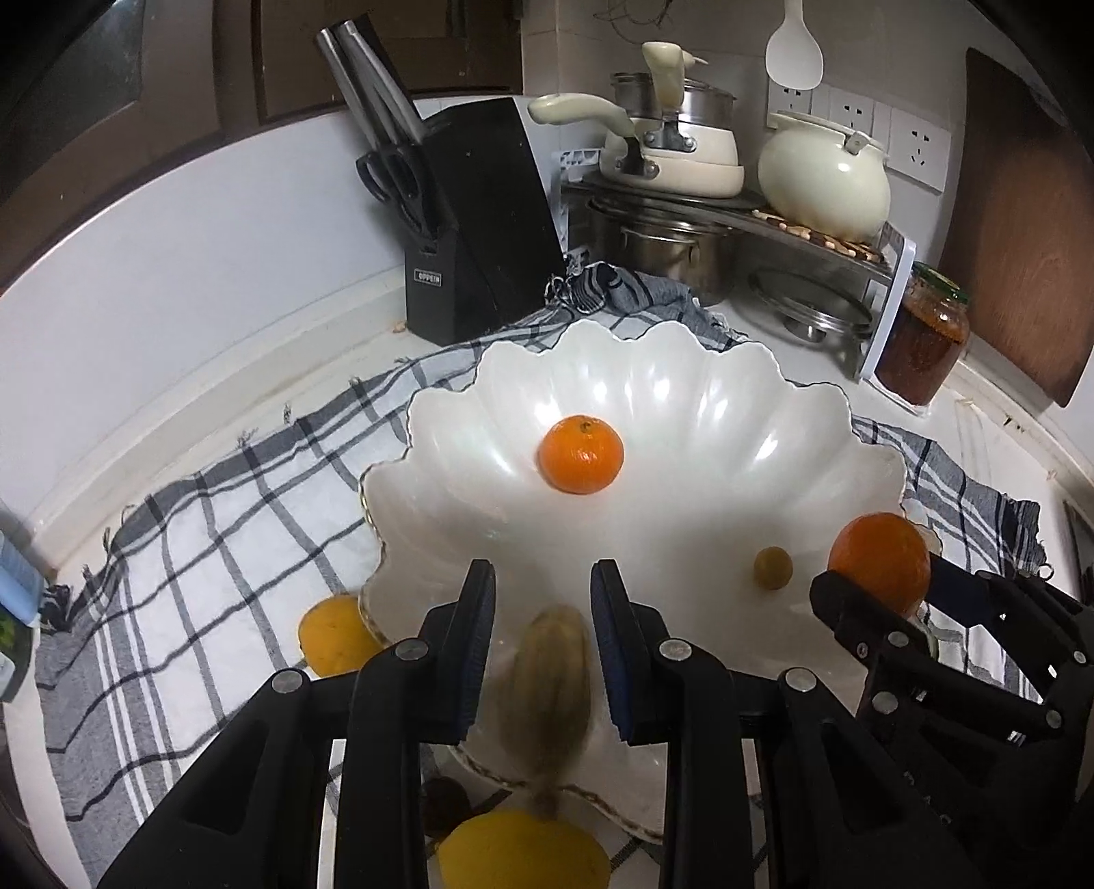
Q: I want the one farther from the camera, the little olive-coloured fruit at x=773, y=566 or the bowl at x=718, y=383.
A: the bowl
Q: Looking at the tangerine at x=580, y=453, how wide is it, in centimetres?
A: 4.8 cm
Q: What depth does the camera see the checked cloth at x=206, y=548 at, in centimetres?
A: 22.6 cm
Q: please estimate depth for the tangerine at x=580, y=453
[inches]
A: 9.1 in
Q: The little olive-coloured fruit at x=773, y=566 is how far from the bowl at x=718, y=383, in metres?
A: 0.133 m
